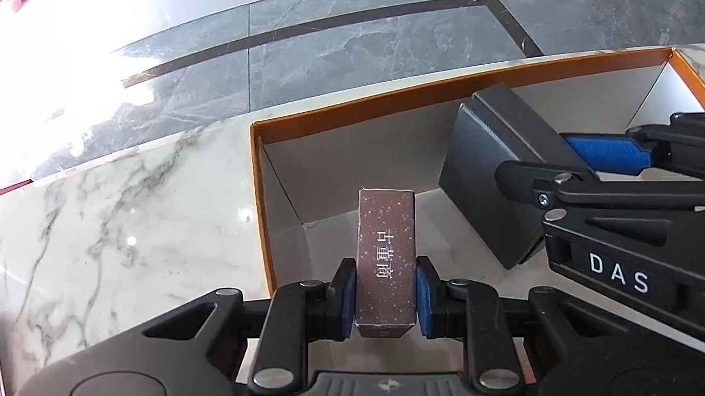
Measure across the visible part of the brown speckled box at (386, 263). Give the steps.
Actual size ≈ 2.2 cm
Edge pixels: (356, 263), (414, 263)
Size in the image = 414 − 356 = 58 px
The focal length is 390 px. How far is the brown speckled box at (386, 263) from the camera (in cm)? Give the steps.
Distance = focal length × actual size ÷ size in the image = 390 × 2.2 ÷ 58 = 14.8 cm
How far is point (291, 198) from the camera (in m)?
0.24
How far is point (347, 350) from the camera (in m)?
0.23
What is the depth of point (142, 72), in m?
1.02
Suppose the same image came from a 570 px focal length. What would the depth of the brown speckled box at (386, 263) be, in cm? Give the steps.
Distance = focal length × actual size ÷ size in the image = 570 × 2.2 ÷ 58 = 21.6 cm
